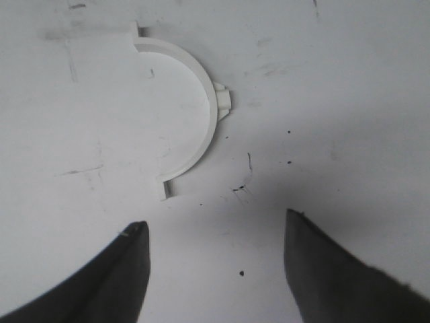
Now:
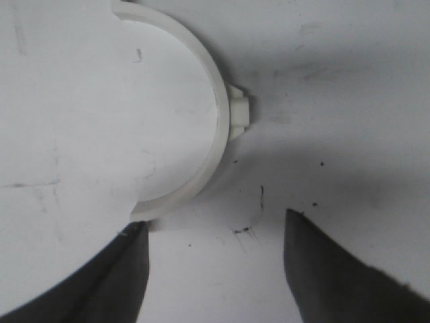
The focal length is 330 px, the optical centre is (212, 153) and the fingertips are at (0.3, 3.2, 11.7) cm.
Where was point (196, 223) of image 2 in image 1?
[203, 187]
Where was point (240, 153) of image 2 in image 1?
[229, 131]
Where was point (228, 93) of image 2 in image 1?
[214, 88]
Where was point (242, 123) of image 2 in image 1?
[226, 105]
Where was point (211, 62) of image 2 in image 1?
[201, 69]
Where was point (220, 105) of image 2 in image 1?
[210, 99]
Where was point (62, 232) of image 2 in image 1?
[105, 204]
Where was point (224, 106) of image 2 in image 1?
[213, 99]
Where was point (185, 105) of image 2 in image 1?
[186, 103]
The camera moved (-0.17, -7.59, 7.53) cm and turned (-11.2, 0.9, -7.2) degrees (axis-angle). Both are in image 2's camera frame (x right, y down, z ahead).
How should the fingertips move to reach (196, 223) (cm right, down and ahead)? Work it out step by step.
Match in image 1: (203, 187)
Lens distortion: small
With the camera's turn undone = (203, 187) rotated by (11.2, -0.9, 7.2) degrees = (198, 121)
Disparity in y = 121 - 223 = -102 px
Pixels from centre = 121 - 153 = -32 px
Depth = (focal length * move down - pixels from centre * move ahead) / disparity = (330 * (-7.59) - (-32) * 7.53) / (-102) = (-2504.7 - (-240.96)) / (-102) = -2263.74 / (-102) = 22.2 cm
Right of the camera = (x - centre x) * depth / focal length = (196 - 212) * 22.2 / 330 = -1.1 cm
Down from the camera = (y - centre y) * depth / focal length = (223 - 153) * 22.2 / 330 = 4.7 cm
From the fingertips = (right, down, depth) - fingertips = (-1.1, 4.7, 22.2) - (0.3, 3.2, 11.7) = (-1.4, 1.5, 10.5) cm
Between the fingers? no
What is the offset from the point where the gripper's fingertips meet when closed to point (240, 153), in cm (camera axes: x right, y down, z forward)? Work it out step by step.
Match in image 1: (229, 131)
Lens distortion: small
With the camera's turn undone = (229, 131) rotated by (11.2, -0.9, 7.2) degrees = (231, 67)
Disparity in y = 67 - 153 = -86 px
Pixels from centre = 67 - 153 = -86 px
Depth = (focal length * move down - pixels from centre * move ahead) / disparity = (330 * (-7.59) - (-86) * 7.53) / (-86) = (-2504.7 - (-647.58)) / (-86) = -1857.12 / (-86) = 21.6 cm
Right of the camera = (x - centre x) * depth / focal length = (240 - 212) * 21.6 / 330 = 1.8 cm
Down from the camera = (y - centre y) * depth / focal length = (153 - 153) * 21.6 / 330 = 0.0 cm
From the fingertips = (right, down, depth) - fingertips = (1.8, 0.0, 21.6) - (0.3, 3.2, 11.7) = (1.5, -3.2, 9.9) cm
Between the fingers? no
